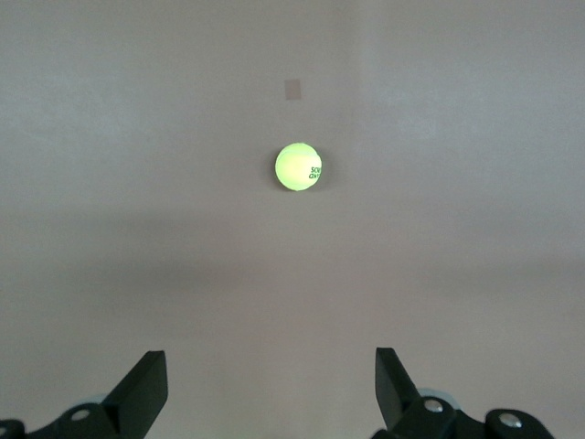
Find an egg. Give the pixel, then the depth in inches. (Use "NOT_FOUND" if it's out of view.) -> NOT_FOUND
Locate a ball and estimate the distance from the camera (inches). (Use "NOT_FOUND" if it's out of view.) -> (298, 167), 19.8 inches
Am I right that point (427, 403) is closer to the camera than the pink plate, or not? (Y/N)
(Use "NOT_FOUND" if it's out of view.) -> NOT_FOUND
